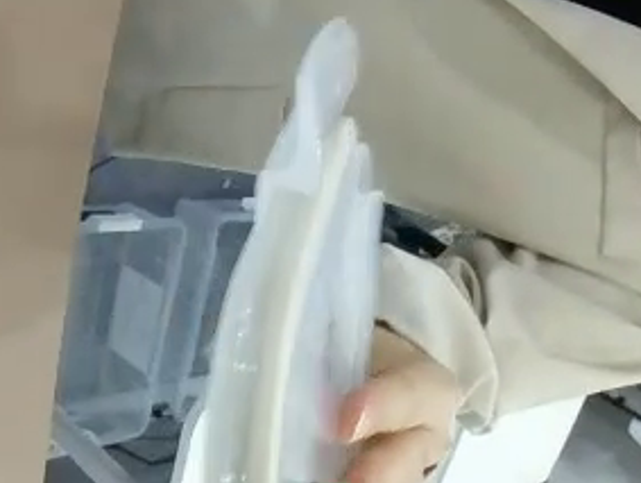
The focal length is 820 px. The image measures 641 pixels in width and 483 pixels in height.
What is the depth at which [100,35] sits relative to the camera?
0.544 m

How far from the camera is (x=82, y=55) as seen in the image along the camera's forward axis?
53.9 centimetres

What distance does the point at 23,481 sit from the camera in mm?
636

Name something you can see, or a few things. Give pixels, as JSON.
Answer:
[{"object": "lid", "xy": [281, 397]}]

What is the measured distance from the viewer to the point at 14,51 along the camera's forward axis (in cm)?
50.0

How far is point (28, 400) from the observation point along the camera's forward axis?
611 mm

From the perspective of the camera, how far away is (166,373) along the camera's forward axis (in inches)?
76.13

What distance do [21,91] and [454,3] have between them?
0.279 m

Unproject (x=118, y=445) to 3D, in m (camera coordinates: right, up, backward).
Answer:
(-0.515, -0.512, -2.020)

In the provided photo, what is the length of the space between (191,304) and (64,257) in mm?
1325

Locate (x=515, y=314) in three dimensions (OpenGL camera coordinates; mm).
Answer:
(122, -43, -506)

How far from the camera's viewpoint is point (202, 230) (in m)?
1.822

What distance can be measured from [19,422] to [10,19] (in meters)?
0.312

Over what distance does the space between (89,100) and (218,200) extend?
51.63 inches

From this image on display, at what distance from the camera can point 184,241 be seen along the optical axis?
1805 millimetres
